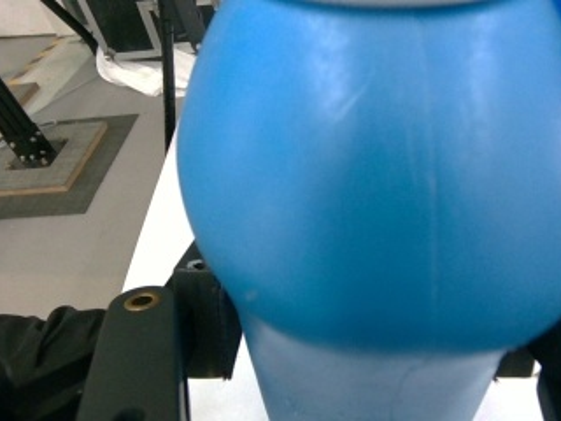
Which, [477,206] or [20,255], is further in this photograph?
[20,255]

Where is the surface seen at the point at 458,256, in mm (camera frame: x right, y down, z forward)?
(24, 6, 49)

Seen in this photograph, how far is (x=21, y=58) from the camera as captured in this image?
2.368 m

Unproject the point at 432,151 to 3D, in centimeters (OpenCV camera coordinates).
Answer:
(1.9, -0.7, 4.6)

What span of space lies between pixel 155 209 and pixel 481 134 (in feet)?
0.934

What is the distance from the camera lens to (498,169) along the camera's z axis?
4.7 centimetres

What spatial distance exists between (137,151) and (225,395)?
1464 millimetres

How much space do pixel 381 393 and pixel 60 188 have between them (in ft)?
5.113

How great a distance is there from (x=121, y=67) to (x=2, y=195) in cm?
81.0

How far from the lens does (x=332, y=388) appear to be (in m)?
0.067

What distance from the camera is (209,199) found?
0.193 feet

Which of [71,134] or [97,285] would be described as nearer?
[97,285]

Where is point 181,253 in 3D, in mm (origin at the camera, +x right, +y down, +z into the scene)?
(-67, 29, 267)

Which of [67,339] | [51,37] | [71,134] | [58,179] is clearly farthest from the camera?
[51,37]

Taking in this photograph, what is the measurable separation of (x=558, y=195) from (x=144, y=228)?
0.277 meters

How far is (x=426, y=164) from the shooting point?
4.6cm

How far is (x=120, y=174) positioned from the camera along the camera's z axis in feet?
4.723

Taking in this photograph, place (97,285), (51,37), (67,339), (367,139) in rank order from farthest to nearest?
(51,37) → (97,285) → (67,339) → (367,139)

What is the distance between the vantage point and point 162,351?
0.208 ft

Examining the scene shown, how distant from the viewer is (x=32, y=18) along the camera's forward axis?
2536mm

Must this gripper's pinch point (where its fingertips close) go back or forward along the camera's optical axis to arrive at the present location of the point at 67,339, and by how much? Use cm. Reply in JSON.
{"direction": "forward", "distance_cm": 26.7}

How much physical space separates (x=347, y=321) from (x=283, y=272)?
11mm

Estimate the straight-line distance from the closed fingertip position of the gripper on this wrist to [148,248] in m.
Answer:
0.199

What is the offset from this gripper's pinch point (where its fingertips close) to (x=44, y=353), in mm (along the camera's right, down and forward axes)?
(-234, 125, 255)

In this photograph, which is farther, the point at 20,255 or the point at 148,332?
the point at 20,255

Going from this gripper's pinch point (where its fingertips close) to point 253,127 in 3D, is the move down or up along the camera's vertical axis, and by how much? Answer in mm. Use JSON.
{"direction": "up", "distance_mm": 18}

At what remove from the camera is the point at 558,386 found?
0.066 metres
